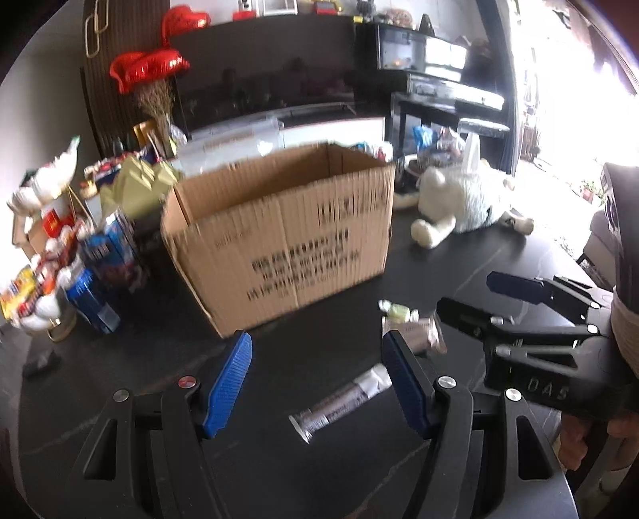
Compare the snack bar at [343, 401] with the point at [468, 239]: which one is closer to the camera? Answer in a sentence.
The snack bar at [343, 401] is the nearer one.

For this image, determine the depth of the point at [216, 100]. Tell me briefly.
Maybe 112.7 centimetres.

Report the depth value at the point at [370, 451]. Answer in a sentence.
Its depth is about 17.5 centimetres.

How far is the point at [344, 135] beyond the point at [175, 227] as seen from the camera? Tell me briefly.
Approximately 106.7 centimetres.

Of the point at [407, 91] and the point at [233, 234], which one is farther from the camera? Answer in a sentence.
That's the point at [407, 91].

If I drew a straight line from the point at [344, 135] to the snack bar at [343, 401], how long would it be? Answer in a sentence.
I'd say 143.1 centimetres.

